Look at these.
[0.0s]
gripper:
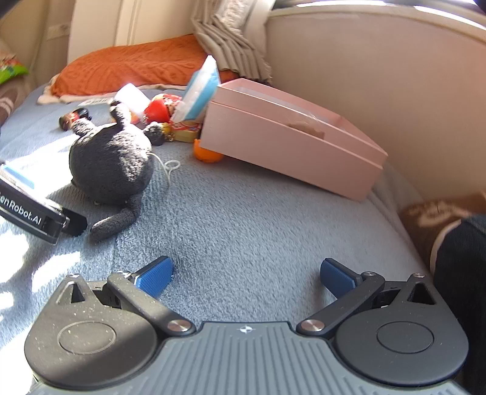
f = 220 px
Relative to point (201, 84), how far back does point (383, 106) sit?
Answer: 8.5 cm
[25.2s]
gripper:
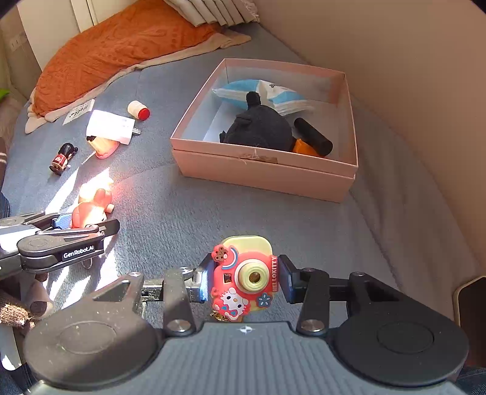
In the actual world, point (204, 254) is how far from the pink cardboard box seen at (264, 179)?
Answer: 10.0 cm
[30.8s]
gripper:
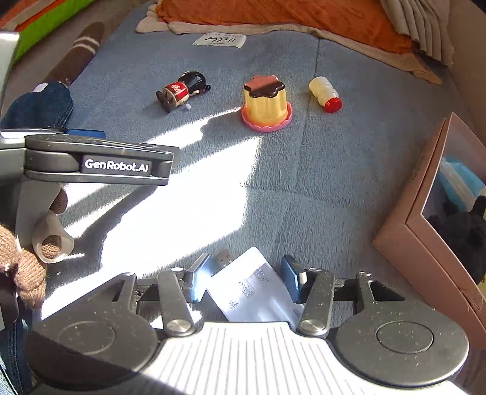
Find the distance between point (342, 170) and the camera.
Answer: 20.7 cm
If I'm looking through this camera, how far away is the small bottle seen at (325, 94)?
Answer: 22.5 cm
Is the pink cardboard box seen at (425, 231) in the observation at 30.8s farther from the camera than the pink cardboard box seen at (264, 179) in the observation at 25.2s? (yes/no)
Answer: no
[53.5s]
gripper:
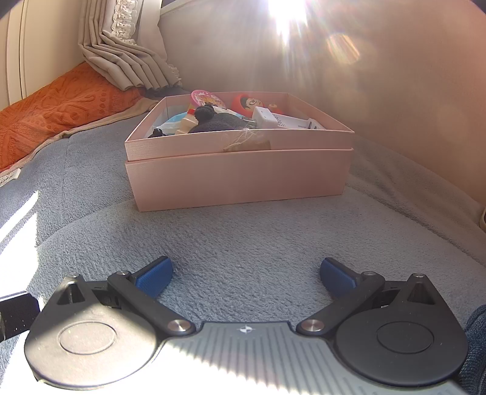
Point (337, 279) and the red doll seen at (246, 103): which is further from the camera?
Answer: the red doll seen at (246, 103)
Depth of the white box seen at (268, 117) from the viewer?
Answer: 20.1 cm
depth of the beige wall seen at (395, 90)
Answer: 23.9 cm
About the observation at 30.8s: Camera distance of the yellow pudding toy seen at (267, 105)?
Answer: 20.4 cm
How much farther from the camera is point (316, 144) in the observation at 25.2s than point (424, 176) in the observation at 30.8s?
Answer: 10.3 cm
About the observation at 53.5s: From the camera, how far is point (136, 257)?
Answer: 13.9 cm
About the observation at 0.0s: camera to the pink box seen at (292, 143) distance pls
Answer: 24.1 cm
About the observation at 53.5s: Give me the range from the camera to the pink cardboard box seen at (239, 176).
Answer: 17.9 cm
